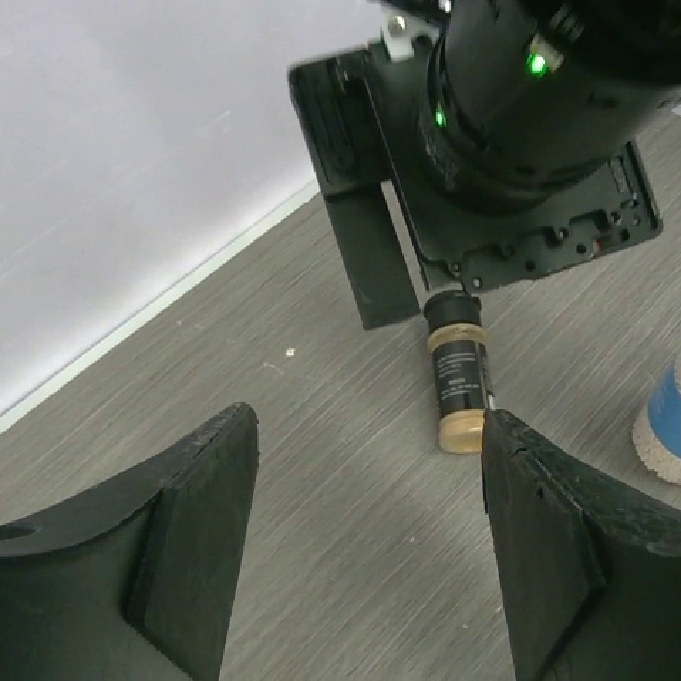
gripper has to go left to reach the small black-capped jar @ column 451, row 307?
no
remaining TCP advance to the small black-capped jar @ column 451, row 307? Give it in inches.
7.9 inches
